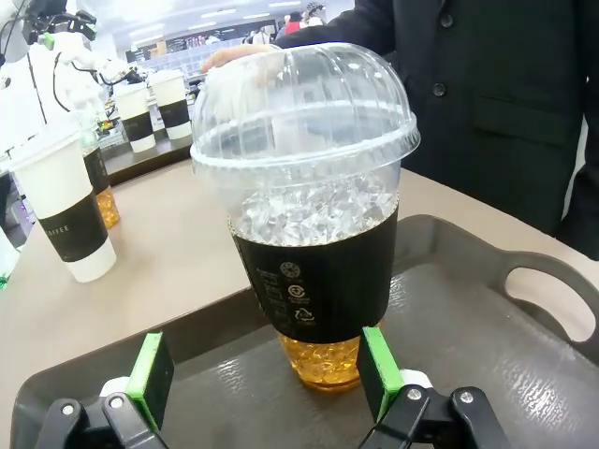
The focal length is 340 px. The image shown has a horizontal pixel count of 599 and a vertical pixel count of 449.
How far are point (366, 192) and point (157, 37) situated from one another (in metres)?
6.518

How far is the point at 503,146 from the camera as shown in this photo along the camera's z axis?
38.2 cm

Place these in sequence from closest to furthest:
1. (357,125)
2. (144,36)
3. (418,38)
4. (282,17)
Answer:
(357,125) → (418,38) → (144,36) → (282,17)

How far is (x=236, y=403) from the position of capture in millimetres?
191

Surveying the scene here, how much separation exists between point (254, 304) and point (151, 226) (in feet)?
0.832

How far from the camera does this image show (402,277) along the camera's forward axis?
268 mm

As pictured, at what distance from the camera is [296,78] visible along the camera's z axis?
103 millimetres

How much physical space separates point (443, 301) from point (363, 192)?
0.541 feet

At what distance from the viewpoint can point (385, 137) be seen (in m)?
0.103

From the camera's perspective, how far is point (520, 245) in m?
0.275

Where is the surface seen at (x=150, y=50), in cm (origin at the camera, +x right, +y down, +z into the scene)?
(-271.5, -331.0, 510.4)

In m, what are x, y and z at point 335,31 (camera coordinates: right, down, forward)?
(0.064, -0.364, 0.533)

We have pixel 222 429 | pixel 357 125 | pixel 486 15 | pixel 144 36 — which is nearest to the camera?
pixel 357 125

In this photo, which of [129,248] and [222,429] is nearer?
[222,429]

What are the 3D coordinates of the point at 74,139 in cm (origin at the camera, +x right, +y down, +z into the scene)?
(-22.6, -9.4, 27.8)

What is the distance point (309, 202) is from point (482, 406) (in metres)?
0.089

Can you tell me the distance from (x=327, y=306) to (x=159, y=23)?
6.495 meters

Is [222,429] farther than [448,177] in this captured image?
No

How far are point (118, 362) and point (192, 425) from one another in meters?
0.075

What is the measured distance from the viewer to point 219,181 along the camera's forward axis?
116mm

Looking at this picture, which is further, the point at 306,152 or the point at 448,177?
the point at 448,177

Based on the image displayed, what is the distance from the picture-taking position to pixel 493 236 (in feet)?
0.970

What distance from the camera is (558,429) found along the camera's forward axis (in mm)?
130
